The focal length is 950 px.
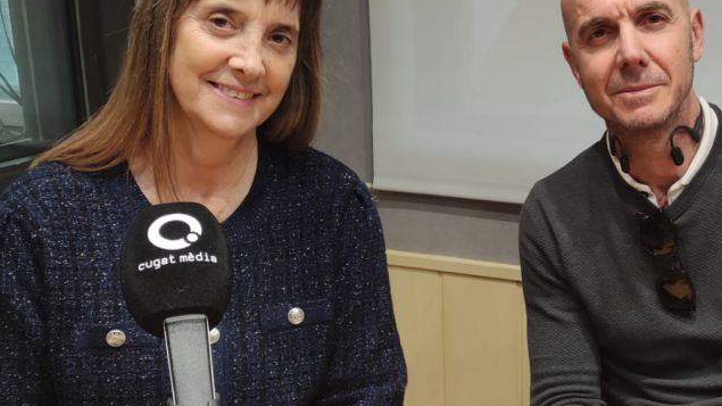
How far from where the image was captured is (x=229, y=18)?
1303mm

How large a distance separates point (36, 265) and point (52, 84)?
40.0 inches

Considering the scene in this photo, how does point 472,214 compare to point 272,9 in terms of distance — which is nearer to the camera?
point 272,9

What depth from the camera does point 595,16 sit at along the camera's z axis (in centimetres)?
143

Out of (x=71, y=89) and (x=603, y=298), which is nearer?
(x=603, y=298)

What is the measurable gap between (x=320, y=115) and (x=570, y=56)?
417 millimetres

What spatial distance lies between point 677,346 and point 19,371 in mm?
913

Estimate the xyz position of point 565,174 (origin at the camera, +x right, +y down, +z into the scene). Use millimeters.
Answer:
(339, -48, 1556)

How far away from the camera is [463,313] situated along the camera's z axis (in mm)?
2387

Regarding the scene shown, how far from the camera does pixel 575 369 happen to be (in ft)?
4.76

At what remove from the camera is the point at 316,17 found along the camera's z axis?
1404 mm

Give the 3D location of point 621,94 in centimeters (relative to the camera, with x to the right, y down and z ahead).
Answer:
(39, -16, 141)

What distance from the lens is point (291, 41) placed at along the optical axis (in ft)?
4.46

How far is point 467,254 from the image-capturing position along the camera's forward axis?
2.38 meters

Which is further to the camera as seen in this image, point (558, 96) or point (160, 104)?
point (558, 96)

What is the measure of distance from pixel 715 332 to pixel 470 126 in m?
1.03

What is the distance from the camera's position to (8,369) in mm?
1244

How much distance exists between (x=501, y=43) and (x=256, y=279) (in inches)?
43.8

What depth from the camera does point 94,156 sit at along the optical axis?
4.41ft

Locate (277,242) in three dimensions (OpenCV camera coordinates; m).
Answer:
(-0.11, 0.06, 1.35)

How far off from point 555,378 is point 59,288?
72 centimetres
